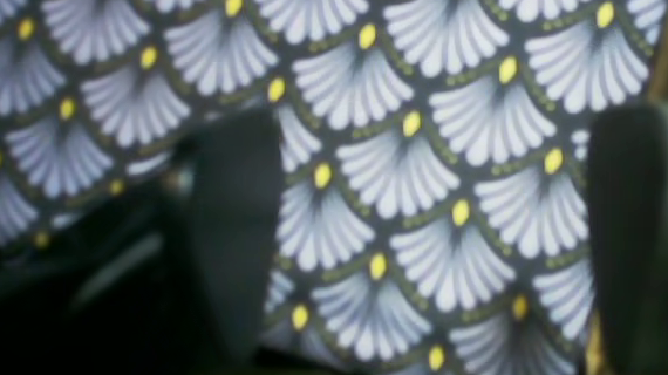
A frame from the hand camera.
- Can you measure the surface at column 563, row 86 to the surface at column 627, row 93? (Unit: inches) Format: JSON
- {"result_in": 0.7}
- Give the 3D distance separating the surface at column 16, row 162 and the surface at column 65, row 314. (Unit: inches) Format: JSON
- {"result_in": 5.9}
- What depth does the camera see the surface at column 627, row 93 at? (Unit: inches) Format: JSON
- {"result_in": 6.2}
- Looking at this photo, what's the depth of the surface at column 16, row 162? (Unit: inches) Format: JSON
- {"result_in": 8.1}
